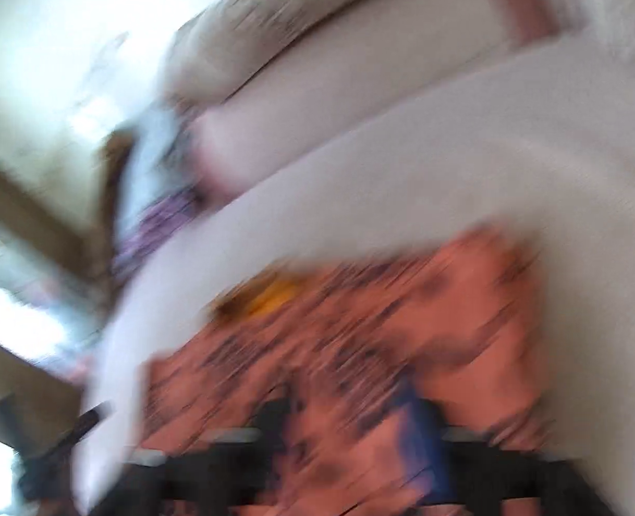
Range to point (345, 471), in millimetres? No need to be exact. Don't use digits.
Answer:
Two hundred millimetres
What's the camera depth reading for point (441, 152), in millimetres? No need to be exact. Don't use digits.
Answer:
Three hundred eighty-nine millimetres
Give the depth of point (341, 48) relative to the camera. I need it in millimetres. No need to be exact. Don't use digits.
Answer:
Five hundred four millimetres
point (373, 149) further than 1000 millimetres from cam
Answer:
No
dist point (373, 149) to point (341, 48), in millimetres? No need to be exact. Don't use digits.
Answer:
Two hundred sixteen millimetres
